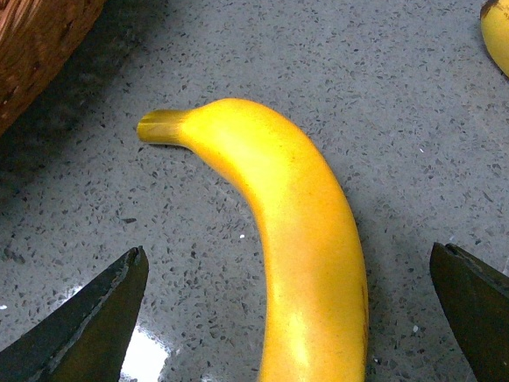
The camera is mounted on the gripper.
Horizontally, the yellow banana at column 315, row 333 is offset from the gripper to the right.
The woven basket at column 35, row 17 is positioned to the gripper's left.
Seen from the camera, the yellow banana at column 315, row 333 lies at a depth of 10 cm.
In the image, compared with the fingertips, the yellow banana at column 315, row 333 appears lower.
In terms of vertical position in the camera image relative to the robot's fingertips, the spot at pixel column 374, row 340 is further down.
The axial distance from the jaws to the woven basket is 7 cm.
